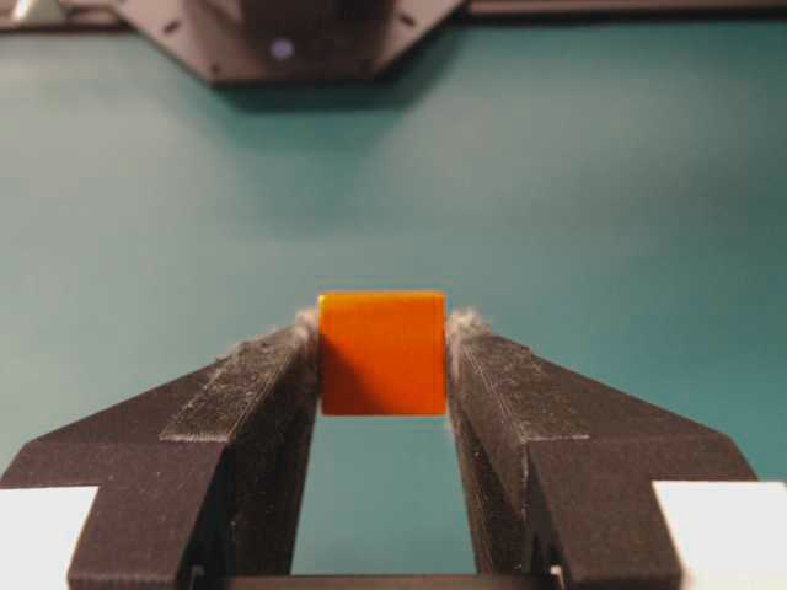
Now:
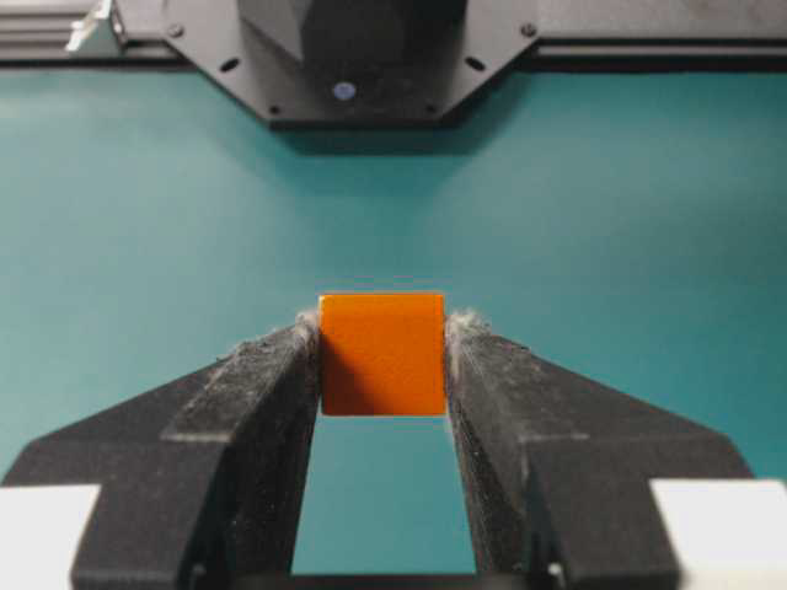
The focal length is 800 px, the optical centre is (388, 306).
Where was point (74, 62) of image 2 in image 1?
[20, 29]
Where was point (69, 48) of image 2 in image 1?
[15, 15]
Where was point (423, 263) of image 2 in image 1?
[363, 213]
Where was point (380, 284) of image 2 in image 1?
[322, 234]
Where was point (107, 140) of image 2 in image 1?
[54, 104]
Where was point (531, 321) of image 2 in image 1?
[467, 265]
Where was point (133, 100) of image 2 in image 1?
[79, 64]
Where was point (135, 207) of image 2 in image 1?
[84, 167]
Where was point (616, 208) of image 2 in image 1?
[548, 155]
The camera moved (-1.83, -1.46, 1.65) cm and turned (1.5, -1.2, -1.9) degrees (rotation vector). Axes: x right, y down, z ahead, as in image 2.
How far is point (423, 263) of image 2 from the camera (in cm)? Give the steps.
Match in image 1: (363, 213)
Lens distortion: small
Corrected for the turn = (363, 213) rotated by (-1.5, 1.2, 1.9) degrees = (383, 234)
Shift in x = 383 - 423 = -40 px
Pixels from centre = 383 - 388 = -5 px
Depth = (focal length * move right - pixels from centre * move ahead) / shift = (800 * (-1.83) - (-5) * 1.65) / (-40) = (-1464 - (-8.25)) / (-40) = -1455.75 / (-40) = 36.4 cm
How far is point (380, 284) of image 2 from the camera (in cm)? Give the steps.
Match in image 1: (322, 234)
Lens distortion: small
Corrected for the turn = (322, 234) rotated by (-1.5, 1.2, 1.9) degrees = (341, 253)
Shift in x = 341 - 380 = -39 px
Pixels from centre = 341 - 388 = -47 px
Depth = (focal length * move right - pixels from centre * move ahead) / shift = (800 * (-1.83) - (-47) * 1.65) / (-39) = (-1464 - (-77.55)) / (-39) = -1386.45 / (-39) = 35.6 cm
